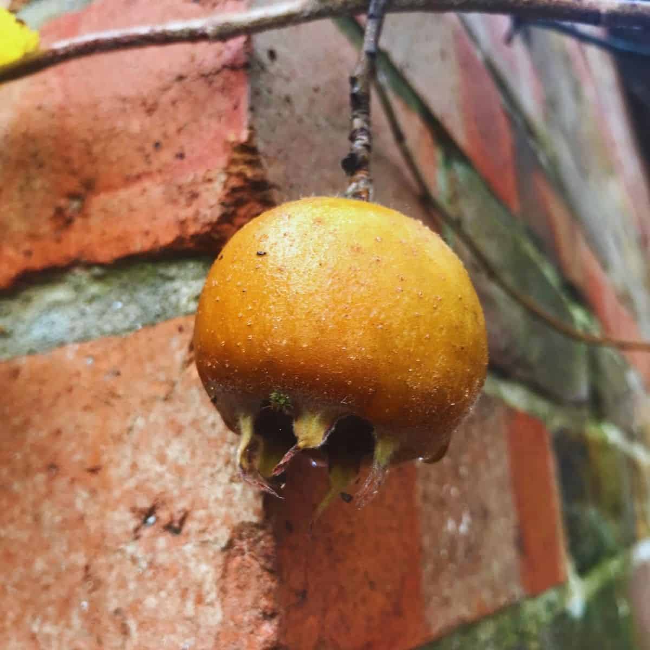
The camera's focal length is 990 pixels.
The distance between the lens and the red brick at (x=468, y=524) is 29.6 centimetres.
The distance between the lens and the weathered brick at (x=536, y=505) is 34.8 centimetres.
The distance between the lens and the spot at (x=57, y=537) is 23.1 centimetres.
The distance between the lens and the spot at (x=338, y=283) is 18.8 centimetres.
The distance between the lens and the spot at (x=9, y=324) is 25.2 centimetres.
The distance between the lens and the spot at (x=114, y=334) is 24.4 centimetres.
